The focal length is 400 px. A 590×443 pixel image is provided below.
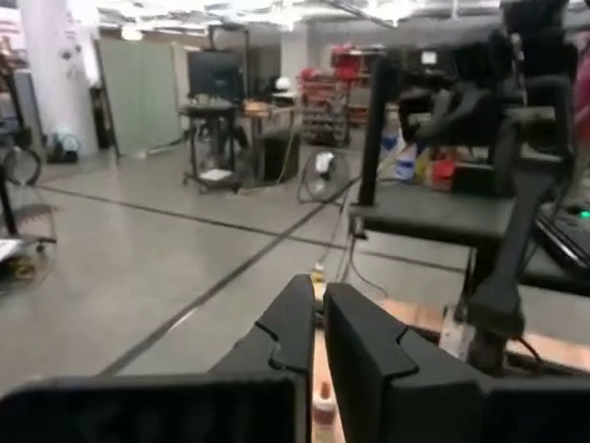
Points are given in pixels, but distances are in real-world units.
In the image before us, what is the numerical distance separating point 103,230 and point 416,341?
3.974 metres

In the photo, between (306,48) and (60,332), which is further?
(306,48)

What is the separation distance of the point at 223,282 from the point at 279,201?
5.843ft

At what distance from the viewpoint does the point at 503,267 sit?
2.253 ft

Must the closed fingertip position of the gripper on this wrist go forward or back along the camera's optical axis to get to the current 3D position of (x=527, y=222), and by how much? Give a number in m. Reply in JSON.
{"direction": "forward", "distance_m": 0.553}

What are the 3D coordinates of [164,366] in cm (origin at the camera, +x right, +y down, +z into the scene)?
(-66.0, 72.6, 197.4)

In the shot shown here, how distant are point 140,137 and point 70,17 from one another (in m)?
1.744

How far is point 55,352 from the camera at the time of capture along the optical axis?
2067 mm

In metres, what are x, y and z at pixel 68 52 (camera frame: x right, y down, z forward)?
(-2.970, -2.213, 5.116)

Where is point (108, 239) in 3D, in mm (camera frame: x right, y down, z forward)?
(-1638, 156, 3449)

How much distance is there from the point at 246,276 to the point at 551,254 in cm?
211.3

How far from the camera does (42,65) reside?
194.71 inches

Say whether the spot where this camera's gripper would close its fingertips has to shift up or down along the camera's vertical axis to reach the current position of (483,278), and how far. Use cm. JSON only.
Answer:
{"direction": "down", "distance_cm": 12.7}

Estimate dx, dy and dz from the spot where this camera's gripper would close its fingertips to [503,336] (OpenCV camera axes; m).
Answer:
(0.363, 0.185, 0.601)

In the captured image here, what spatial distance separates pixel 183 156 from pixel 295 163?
6.042ft

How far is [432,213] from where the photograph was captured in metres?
1.106

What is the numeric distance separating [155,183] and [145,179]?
0.817 feet

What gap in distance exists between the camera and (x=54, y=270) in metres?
2.921

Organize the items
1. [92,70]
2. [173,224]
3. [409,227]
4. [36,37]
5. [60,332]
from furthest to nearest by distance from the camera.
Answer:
1. [92,70]
2. [36,37]
3. [173,224]
4. [60,332]
5. [409,227]

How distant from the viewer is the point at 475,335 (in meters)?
0.733

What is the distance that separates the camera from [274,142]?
483.6 cm

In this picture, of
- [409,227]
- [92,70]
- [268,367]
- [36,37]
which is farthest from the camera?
[92,70]

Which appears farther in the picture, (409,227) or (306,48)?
(306,48)

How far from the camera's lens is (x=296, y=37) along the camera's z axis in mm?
5322

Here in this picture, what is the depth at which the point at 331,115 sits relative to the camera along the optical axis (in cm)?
504.5

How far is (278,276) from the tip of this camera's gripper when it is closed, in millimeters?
2782

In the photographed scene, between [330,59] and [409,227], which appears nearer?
[409,227]
